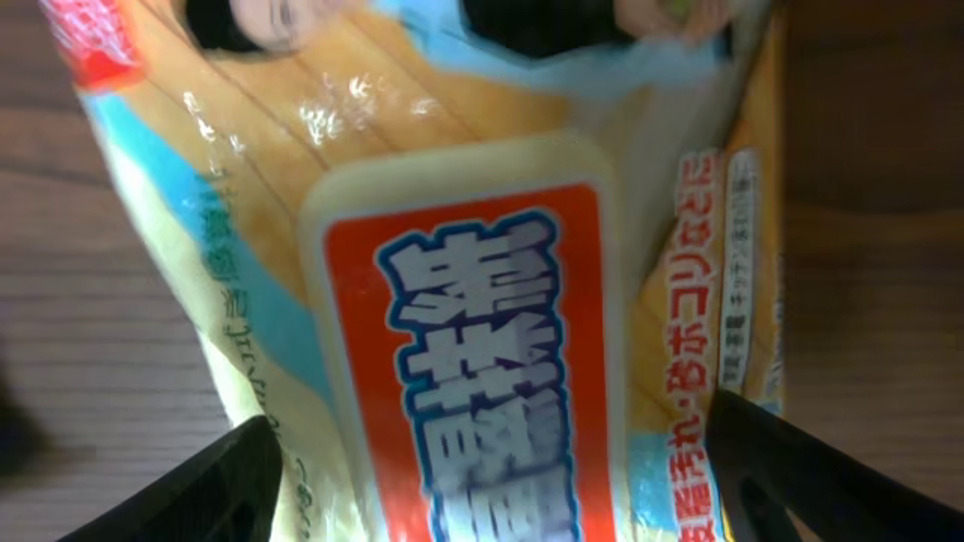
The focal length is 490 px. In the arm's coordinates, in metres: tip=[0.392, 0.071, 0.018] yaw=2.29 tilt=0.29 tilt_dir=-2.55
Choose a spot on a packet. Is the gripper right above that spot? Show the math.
Packet: at (454, 202)
Spot straight below the gripper: (476, 448)
Offset right in the image ≈ -0.004 m
Offset up in the image ≈ 0.047 m
Image right, in the arm's axes = (cos(yaw), sin(yaw)) = (cos(2.29), sin(2.29)) = (-0.659, 0.752)
Image up, in the arm's axes = (-sin(yaw), cos(yaw)) = (-0.752, -0.659)
Move = offset right · image right + offset up · image up = -0.004 · (-0.659, 0.752) + 0.047 · (-0.752, -0.659) = (-0.033, -0.034) m
Goal = tip + move = (0.392, 0.071) + (-0.033, -0.034) = (0.359, 0.037) m
Distance to move = √((-0.033)² + (-0.034)²) = 0.047 m
Lined up (within 0.02 m)? 0.047 ≥ 0.02, so no
